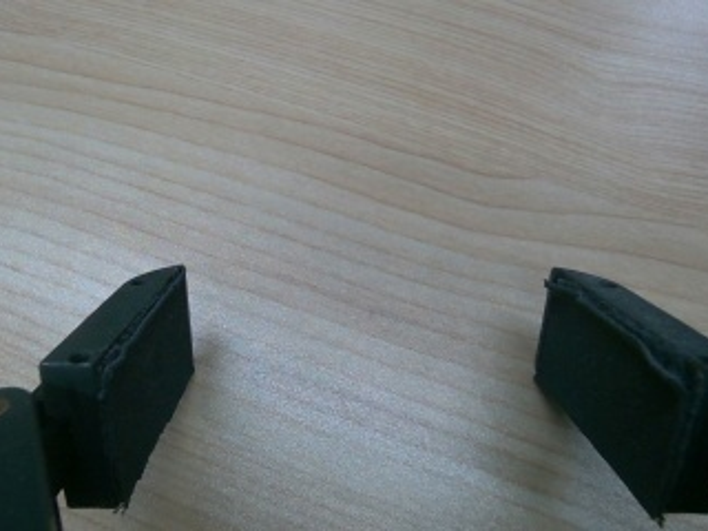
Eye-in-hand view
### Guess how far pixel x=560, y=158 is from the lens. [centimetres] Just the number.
13.6

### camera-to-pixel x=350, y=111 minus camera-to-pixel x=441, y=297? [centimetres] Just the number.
2.6

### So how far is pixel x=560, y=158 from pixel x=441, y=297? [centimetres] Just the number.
5.6

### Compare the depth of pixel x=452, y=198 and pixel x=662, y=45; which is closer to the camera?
pixel x=452, y=198

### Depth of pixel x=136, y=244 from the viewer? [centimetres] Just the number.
11.6

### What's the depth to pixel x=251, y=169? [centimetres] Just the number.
12.9

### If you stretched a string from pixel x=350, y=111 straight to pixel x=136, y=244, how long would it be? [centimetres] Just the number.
7.1

